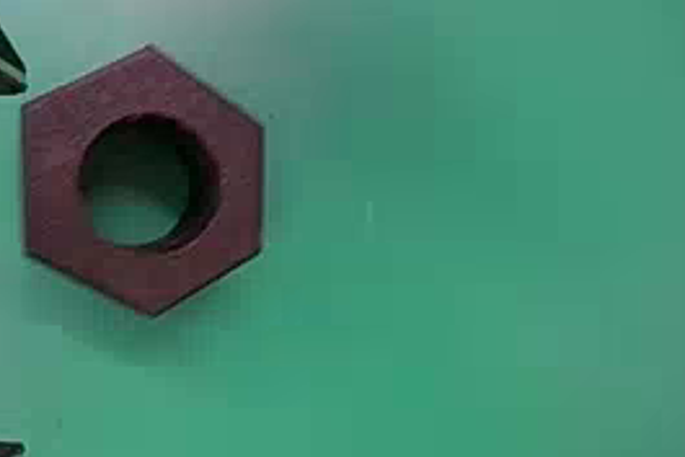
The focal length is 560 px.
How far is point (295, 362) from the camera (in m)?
0.286
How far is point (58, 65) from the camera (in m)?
0.230
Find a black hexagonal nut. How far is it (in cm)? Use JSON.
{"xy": [140, 89], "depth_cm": 19.4}
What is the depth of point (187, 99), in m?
0.200
